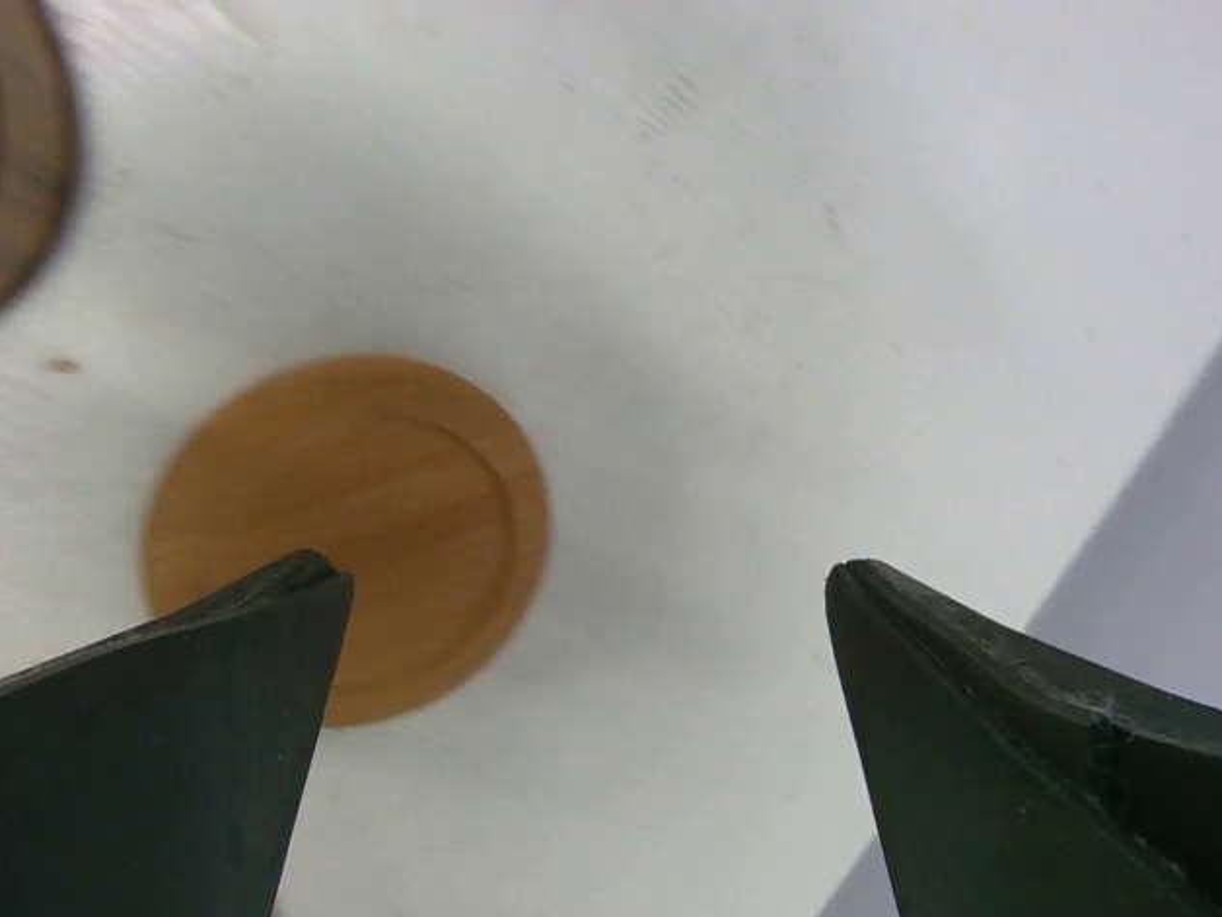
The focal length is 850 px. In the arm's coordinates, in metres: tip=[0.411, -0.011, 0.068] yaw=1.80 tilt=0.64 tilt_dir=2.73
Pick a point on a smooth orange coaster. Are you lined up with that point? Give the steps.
Smooth orange coaster: pixel (364, 518)
Spot straight below the gripper: (485, 464)
Gap right in the image ≈ -0.029 m
Gap up in the image ≈ -0.009 m
Image right, in the arm's axes = (cos(yaw), sin(yaw)) = (cos(1.80), sin(1.80)) = (-0.227, 0.974)
Image up, in the arm's axes = (-sin(yaw), cos(yaw)) = (-0.974, -0.227)
Move = gap right × image right + gap up × image up = -0.029 × (-0.227, 0.974) + (-0.009) × (-0.974, -0.227) = (0.015, -0.026) m
New position = tip + move = (0.411, -0.011) + (0.015, -0.026) = (0.426, -0.037) m
Distance to move = √(0.015² + (-0.026)²) = 0.030 m
Lined up (within 0.02 m)? 0.030 ≥ 0.02, so no
